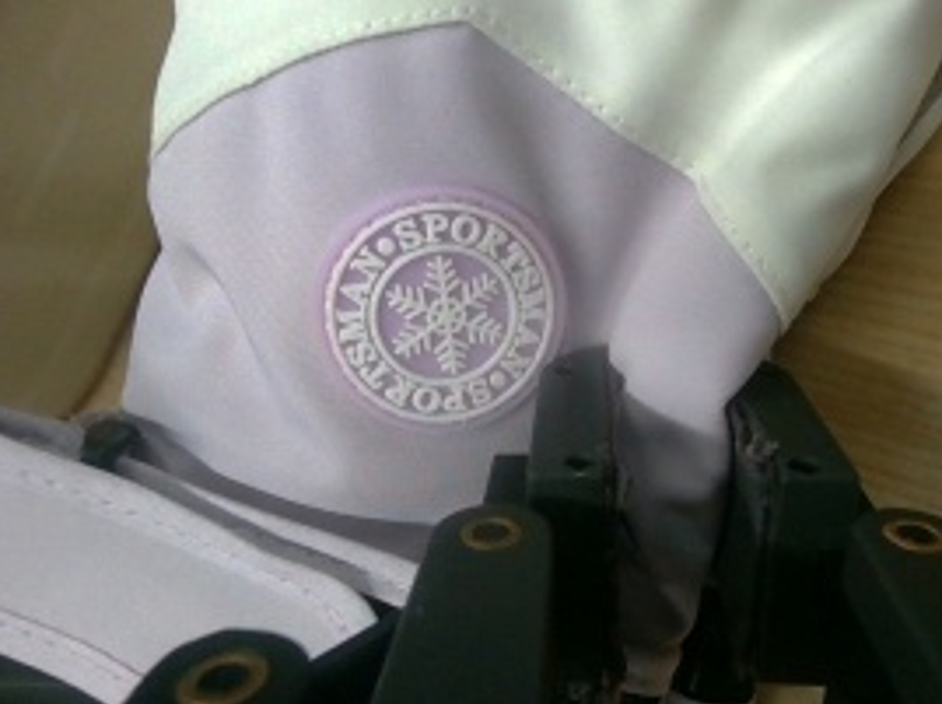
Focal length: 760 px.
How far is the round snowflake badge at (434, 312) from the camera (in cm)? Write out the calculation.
True span ≈ 2.8 cm
Endpoints: (329, 339), (553, 283)
Apparent span = sqrt((553 - 329)^2 + (339 - 283)^2) = 231 px
Depth = focal length * true span / apparent span = 760 * 2.8 / 231 = 9.2 cm
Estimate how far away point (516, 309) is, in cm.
9.2
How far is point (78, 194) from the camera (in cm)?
21.9
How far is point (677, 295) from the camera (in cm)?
8.9
